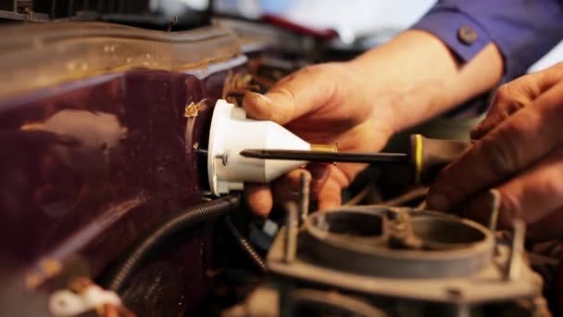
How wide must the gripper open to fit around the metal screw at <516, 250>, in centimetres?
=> 0.7 centimetres
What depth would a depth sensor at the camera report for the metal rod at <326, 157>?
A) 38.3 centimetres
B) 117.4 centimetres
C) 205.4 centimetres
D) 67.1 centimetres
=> D
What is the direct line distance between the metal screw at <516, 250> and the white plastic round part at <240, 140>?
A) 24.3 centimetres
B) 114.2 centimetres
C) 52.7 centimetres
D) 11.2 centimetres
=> A
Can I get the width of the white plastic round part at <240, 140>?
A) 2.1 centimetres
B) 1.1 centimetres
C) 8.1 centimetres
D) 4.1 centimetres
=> C
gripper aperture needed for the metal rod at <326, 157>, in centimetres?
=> 0.6 centimetres
